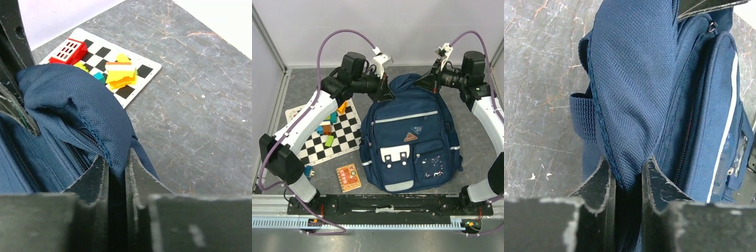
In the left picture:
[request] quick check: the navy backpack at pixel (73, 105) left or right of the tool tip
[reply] left
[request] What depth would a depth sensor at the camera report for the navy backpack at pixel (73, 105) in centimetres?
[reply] 13.9 centimeters
